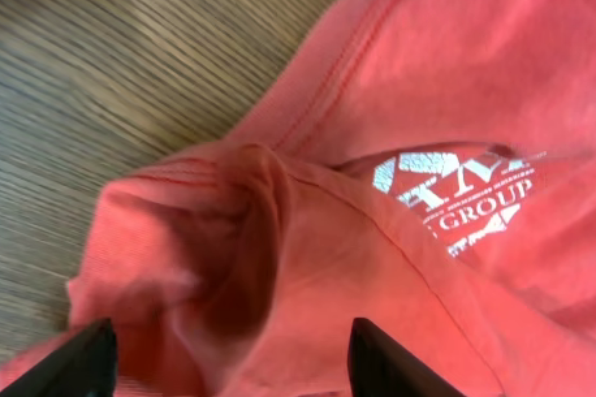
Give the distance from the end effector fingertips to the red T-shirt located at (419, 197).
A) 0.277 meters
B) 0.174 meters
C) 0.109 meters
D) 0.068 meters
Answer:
C)
